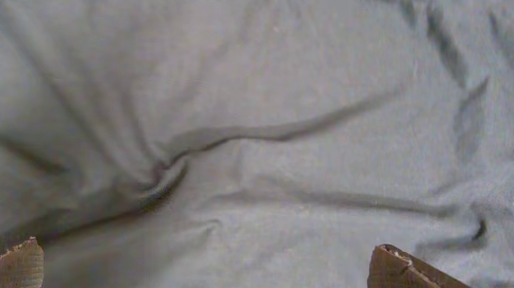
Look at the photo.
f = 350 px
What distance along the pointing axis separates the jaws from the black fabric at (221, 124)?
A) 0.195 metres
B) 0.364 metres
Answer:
A) 0.195 metres
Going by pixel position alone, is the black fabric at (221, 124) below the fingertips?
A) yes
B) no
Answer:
B) no
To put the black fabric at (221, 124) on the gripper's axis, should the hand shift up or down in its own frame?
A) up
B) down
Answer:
B) down
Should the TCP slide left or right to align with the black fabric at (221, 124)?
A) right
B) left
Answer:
A) right
